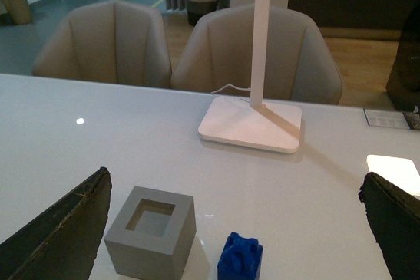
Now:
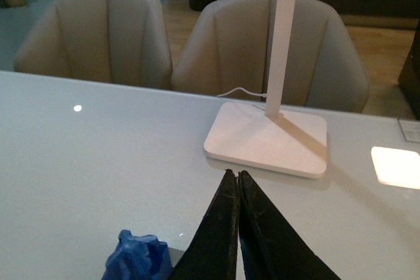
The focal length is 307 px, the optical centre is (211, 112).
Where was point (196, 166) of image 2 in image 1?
[192, 146]
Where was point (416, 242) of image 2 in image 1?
hidden
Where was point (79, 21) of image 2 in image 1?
[90, 32]
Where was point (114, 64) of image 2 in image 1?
[120, 69]
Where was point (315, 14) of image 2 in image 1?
[294, 22]
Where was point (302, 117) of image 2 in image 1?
[281, 107]
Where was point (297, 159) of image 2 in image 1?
[275, 138]
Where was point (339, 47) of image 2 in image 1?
[315, 50]
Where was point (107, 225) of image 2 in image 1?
[119, 188]
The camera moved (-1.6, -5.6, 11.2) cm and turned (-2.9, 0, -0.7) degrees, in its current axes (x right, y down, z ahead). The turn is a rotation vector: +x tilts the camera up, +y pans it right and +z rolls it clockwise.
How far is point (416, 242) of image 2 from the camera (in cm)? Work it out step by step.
Match in image 1: hidden, so can't triangulate
Depth ≈ 42.3 cm
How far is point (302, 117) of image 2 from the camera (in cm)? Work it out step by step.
Match in image 1: (281, 107)
Lens distortion: small
Corrected for the turn = (281, 107) rotated by (2.9, 0, 0.7) degrees = (281, 92)
Parallax in y = 92 - 117 = -25 px
Pixels from centre = 92 - 112 = -20 px
Depth = (focal length × move down - pixels from centre × move ahead) / parallax = (307 × (-5.6) - (-20) × 11.2) / (-25) = (-1719.2 - (-224)) / (-25) = -1495.2 / (-25) = 59.8 cm
